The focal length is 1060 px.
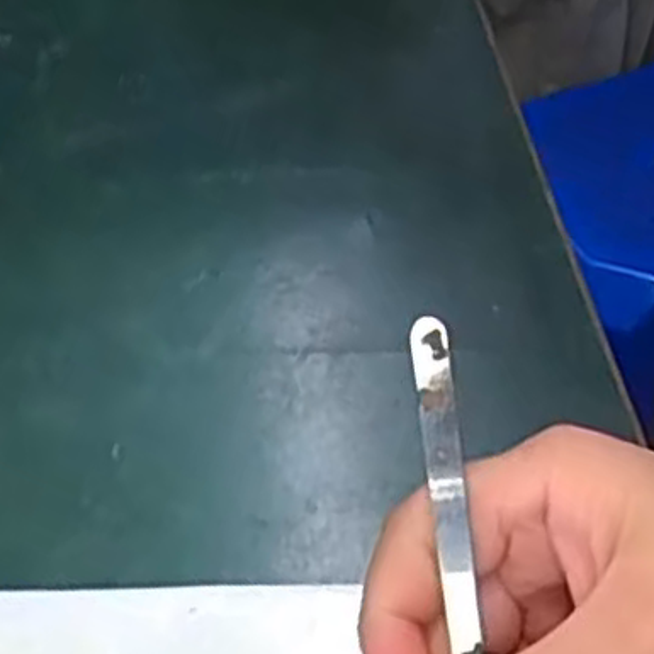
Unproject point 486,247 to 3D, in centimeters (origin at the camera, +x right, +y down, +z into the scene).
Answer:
(5.9, -2.9, 38.6)

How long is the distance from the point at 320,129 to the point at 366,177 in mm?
41

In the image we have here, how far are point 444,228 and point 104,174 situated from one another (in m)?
0.147

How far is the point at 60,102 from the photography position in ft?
1.572

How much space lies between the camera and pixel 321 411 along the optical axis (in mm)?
344

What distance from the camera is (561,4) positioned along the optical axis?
2.858ft

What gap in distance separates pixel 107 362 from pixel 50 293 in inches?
1.78

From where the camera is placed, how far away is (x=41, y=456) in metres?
0.344

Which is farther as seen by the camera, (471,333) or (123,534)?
(471,333)

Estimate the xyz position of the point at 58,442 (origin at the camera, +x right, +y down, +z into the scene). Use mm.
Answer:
(-84, 36, 347)

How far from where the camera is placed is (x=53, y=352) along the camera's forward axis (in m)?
0.373

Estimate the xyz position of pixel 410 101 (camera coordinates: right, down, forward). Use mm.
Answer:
(37, -99, 458)

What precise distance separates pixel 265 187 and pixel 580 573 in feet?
0.792

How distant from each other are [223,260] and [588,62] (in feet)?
2.123

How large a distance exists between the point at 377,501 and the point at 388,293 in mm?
86

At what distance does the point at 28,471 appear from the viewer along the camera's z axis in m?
0.340

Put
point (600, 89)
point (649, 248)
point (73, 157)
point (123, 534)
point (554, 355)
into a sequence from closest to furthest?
point (123, 534) → point (554, 355) → point (73, 157) → point (649, 248) → point (600, 89)

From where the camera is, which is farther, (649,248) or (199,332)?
(649,248)

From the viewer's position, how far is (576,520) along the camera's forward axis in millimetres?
222

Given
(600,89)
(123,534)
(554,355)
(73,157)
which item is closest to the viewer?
(123,534)

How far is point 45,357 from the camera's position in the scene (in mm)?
372

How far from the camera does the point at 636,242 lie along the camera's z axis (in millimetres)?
807

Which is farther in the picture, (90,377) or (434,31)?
(434,31)
